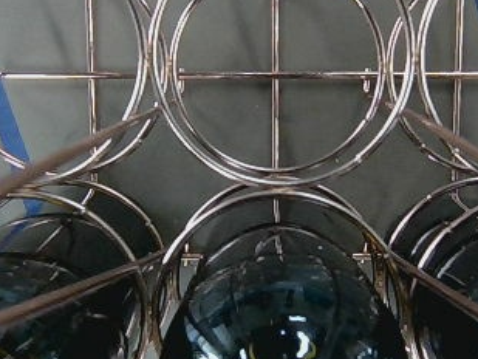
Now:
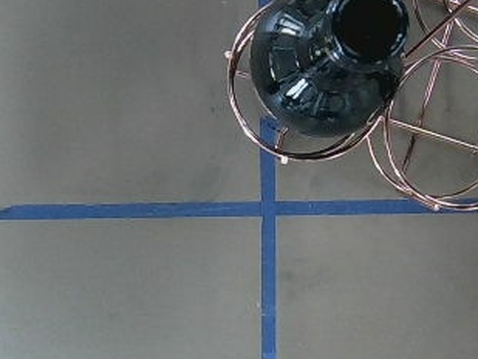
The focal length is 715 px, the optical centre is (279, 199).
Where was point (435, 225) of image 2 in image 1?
out of view
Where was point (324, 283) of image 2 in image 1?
out of view
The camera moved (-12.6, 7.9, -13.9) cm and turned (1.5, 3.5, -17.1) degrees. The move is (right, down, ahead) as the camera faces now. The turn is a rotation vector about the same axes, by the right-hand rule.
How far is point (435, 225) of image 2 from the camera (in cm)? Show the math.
In image 1: out of view, so can't triangulate
Depth ≈ 49.5 cm
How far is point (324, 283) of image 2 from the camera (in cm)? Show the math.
In image 1: out of view, so can't triangulate
Depth ≈ 49.6 cm
